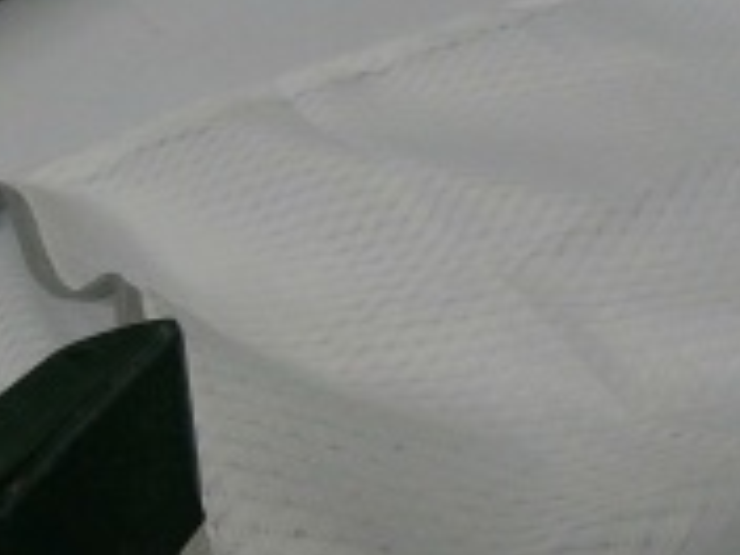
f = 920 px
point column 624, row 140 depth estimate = 28.4cm
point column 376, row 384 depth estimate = 22.5cm
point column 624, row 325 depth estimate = 22.3cm
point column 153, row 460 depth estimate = 8.7cm
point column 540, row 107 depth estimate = 30.7cm
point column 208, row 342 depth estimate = 23.8cm
